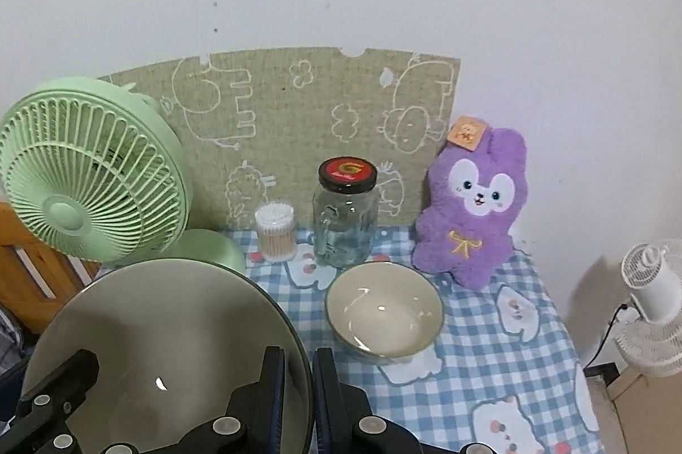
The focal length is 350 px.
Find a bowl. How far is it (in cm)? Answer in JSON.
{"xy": [383, 310], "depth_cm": 38.9}
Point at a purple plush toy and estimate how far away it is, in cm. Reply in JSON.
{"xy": [477, 190], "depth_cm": 37.9}
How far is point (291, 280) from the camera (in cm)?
47.0
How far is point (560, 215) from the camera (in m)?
0.487
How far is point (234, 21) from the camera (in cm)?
32.7
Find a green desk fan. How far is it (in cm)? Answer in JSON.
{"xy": [90, 168], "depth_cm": 22.1}
